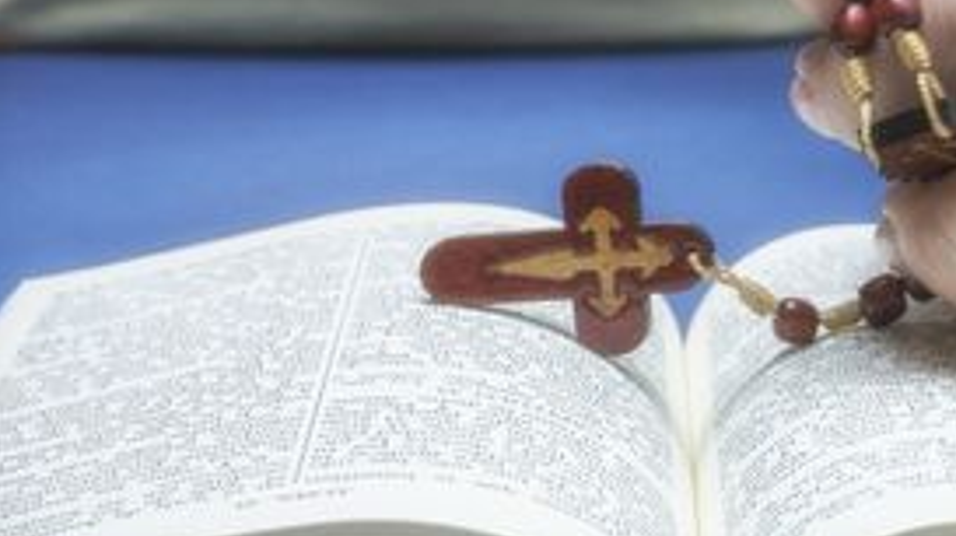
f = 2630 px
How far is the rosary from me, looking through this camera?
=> 39.8cm.
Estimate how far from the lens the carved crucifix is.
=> 42.4cm.
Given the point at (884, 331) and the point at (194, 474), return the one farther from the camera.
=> The point at (884, 331).
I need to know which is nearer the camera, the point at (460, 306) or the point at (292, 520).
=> The point at (292, 520).
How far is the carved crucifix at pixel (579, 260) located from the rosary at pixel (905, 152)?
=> 6.0cm.
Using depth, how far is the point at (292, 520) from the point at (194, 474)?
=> 2.3cm.
